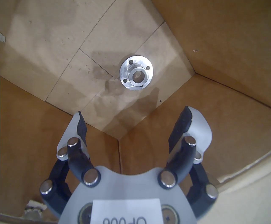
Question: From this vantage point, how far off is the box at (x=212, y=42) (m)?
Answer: The depth is 0.098 meters.

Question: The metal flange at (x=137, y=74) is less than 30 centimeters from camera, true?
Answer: yep

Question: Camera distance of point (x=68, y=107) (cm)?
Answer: 18.7 centimeters, roughly.

